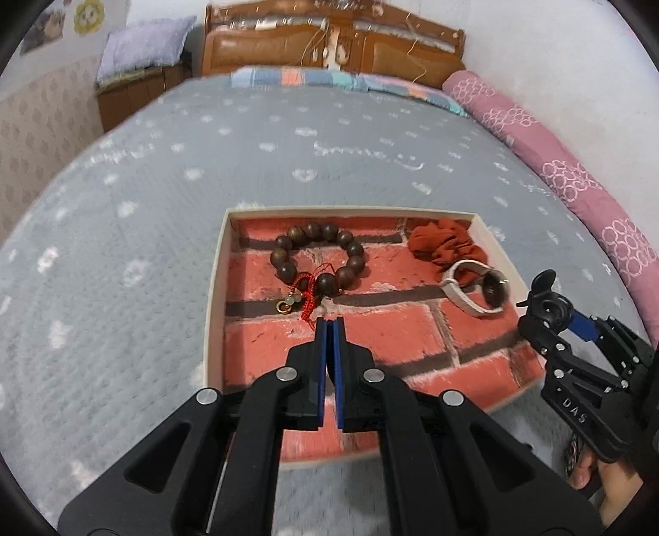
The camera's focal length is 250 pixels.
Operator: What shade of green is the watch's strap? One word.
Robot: White
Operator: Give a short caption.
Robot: Gripper above accessories on a bed
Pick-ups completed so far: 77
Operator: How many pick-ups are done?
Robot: 77 pick-ups have been completed so far.
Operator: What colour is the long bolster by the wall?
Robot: The long bolster by the wall is pink.
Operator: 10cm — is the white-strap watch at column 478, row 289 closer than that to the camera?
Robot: no
